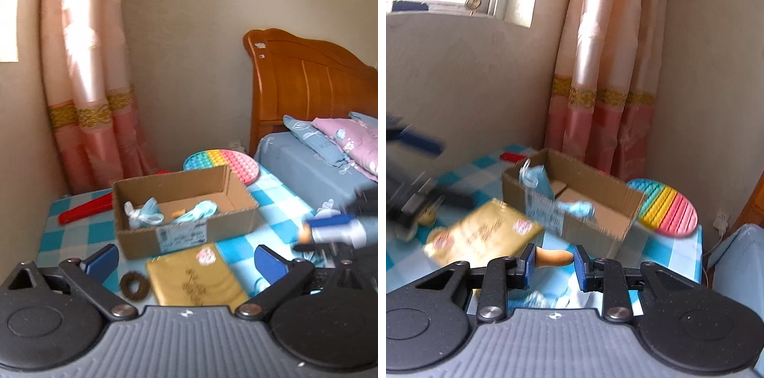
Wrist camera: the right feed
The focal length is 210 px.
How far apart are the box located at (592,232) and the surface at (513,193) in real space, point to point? 14.9cm
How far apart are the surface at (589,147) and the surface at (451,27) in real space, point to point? 53.0cm
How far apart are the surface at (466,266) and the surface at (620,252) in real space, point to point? 30.0cm
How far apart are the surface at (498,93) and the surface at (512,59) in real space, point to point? 10.1cm
